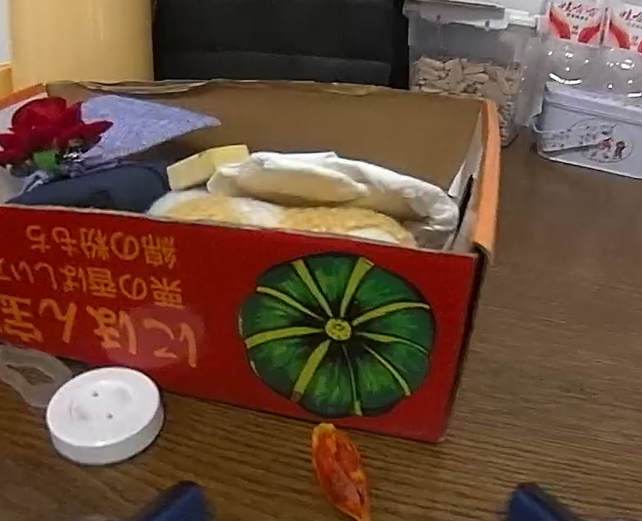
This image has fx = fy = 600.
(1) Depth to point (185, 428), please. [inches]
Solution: ~7.5 in
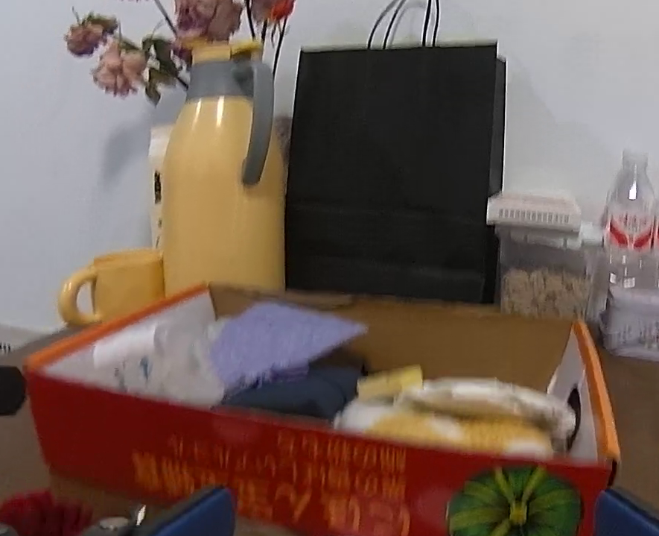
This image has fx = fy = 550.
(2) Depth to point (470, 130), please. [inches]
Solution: ~22.8 in
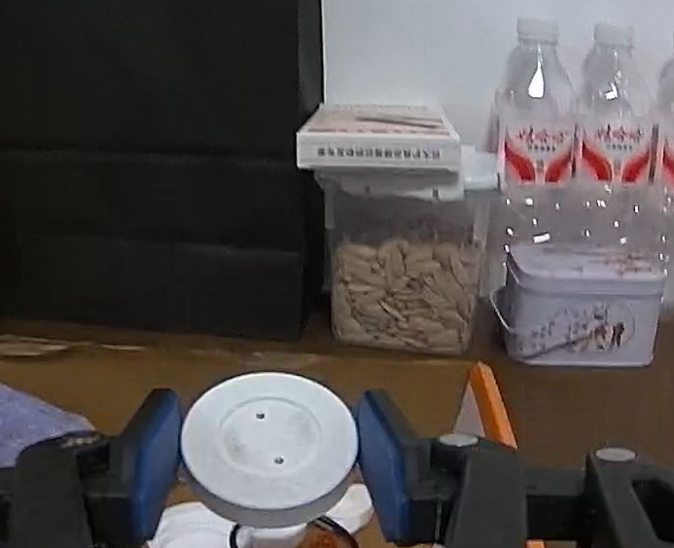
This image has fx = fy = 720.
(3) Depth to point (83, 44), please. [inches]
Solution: ~18.4 in
